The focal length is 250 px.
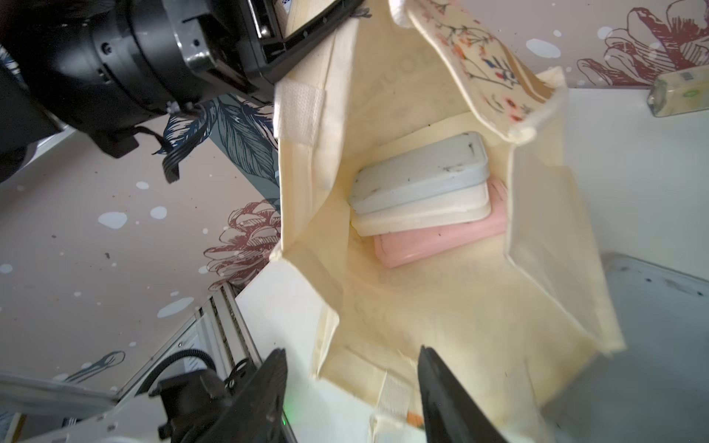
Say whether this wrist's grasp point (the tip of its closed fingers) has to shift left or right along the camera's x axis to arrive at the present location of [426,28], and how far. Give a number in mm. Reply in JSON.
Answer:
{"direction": "right", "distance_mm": 33}

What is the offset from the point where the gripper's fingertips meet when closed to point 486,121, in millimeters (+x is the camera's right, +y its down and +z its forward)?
(60, -92, 18)

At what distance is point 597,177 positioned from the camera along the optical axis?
13.70 inches

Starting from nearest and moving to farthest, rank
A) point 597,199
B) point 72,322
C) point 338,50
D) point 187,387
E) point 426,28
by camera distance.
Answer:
point 426,28 → point 338,50 → point 187,387 → point 597,199 → point 72,322

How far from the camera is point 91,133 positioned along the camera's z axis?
0.166m

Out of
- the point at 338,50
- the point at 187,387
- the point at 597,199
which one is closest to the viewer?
the point at 338,50

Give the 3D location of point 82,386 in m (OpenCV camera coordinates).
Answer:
(-0.515, 0.298, 0.473)

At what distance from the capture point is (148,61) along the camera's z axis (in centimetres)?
14.1

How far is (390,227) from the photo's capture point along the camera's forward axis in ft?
0.907

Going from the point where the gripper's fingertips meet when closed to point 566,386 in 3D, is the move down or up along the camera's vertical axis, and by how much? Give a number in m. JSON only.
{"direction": "down", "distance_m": 0.090}

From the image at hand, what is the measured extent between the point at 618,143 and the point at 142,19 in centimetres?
55.5

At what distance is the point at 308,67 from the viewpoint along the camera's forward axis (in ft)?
0.535

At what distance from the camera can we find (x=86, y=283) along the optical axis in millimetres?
424

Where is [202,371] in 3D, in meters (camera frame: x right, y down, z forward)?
(-0.173, 0.164, 0.286)

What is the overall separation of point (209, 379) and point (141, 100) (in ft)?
0.887

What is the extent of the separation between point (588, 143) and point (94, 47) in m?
0.566

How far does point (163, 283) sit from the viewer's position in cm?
49.6

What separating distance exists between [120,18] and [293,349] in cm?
39.8

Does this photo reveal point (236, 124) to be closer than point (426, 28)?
No

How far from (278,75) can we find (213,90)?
4.3 cm

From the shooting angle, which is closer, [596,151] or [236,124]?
[596,151]

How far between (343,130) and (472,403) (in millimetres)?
160

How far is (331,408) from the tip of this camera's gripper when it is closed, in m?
0.293

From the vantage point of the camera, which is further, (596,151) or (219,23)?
(596,151)

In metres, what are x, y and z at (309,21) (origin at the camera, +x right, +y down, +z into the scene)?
(-0.026, -0.111, 0.150)

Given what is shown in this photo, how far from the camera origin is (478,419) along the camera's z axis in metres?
0.063

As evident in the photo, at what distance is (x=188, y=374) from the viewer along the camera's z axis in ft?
0.914
